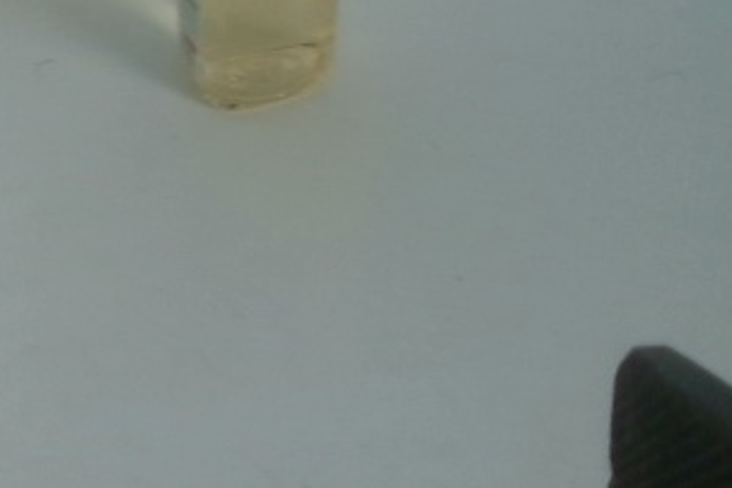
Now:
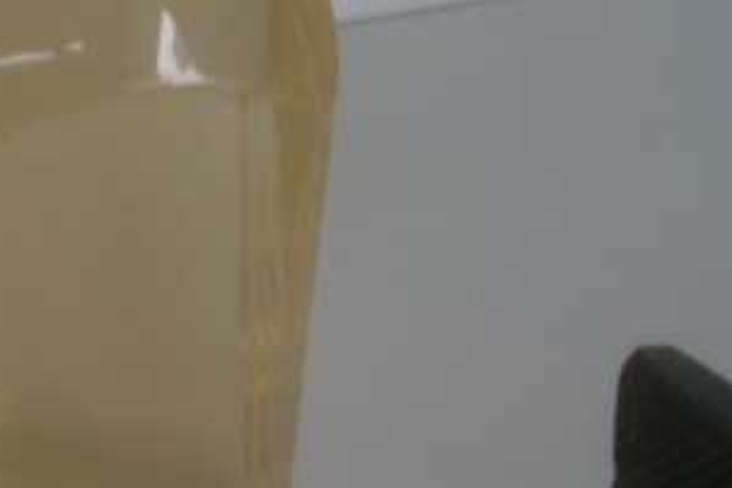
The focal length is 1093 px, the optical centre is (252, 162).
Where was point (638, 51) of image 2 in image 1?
out of view
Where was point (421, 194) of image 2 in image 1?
out of view
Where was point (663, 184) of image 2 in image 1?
out of view
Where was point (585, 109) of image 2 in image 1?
out of view
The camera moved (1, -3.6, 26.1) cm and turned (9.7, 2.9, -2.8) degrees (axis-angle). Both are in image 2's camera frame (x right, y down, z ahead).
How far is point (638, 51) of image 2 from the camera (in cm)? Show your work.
Match in image 1: out of view, so can't triangulate
Depth ~ 36.3 cm
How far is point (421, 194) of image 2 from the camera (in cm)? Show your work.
Match in image 1: out of view, so can't triangulate
Depth ~ 30.2 cm
